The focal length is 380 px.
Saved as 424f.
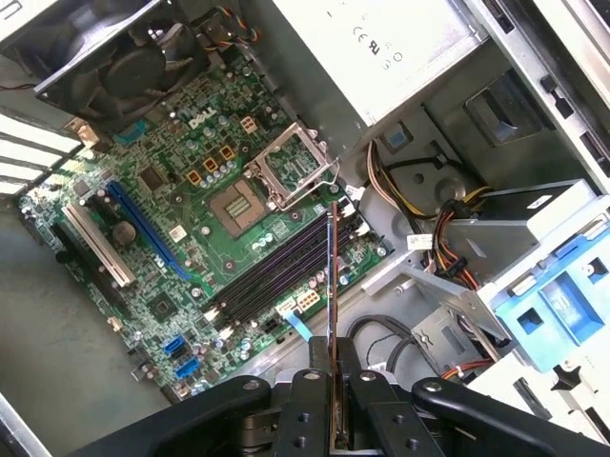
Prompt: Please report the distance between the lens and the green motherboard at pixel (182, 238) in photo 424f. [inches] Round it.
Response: roughly 13 inches

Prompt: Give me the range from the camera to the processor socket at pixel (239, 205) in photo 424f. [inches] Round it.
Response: roughly 13 inches

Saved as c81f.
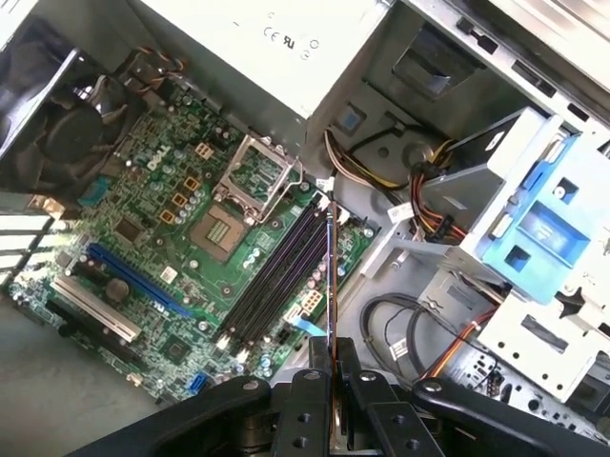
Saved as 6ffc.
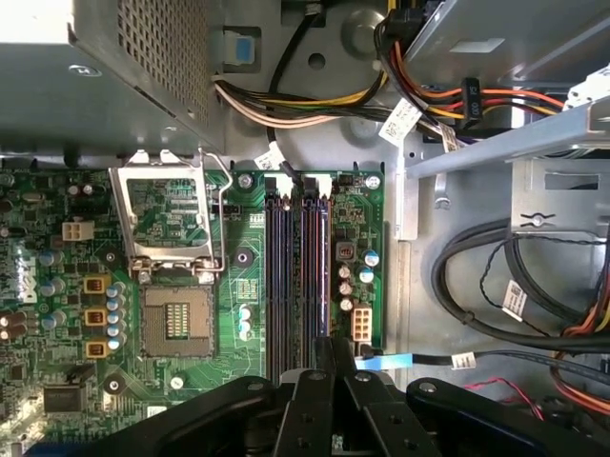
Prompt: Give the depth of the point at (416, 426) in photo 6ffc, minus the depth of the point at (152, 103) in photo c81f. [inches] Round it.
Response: -9 inches

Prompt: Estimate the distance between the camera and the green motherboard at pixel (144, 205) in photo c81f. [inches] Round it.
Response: roughly 13 inches

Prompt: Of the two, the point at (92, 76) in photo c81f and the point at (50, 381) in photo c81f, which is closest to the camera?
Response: the point at (92, 76) in photo c81f

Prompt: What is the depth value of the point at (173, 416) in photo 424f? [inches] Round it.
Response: roughly 4 inches

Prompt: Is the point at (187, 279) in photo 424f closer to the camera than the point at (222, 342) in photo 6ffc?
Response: no

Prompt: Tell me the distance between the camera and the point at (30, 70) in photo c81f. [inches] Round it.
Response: roughly 8 inches

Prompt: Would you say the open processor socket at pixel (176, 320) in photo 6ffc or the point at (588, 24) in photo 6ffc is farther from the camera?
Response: the open processor socket at pixel (176, 320) in photo 6ffc

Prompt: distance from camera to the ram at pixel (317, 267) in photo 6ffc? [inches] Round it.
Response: roughly 8 inches

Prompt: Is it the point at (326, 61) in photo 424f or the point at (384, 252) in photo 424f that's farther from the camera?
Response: the point at (384, 252) in photo 424f

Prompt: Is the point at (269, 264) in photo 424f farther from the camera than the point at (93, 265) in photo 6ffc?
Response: yes

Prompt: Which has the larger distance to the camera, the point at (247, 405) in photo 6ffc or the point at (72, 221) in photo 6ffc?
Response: the point at (72, 221) in photo 6ffc

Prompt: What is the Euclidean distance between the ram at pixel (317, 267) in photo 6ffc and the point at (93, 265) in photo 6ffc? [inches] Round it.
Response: roughly 5 inches

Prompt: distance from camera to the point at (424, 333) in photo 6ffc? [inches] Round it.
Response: roughly 9 inches

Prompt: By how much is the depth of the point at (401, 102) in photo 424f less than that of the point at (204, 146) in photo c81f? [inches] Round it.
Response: 5 inches

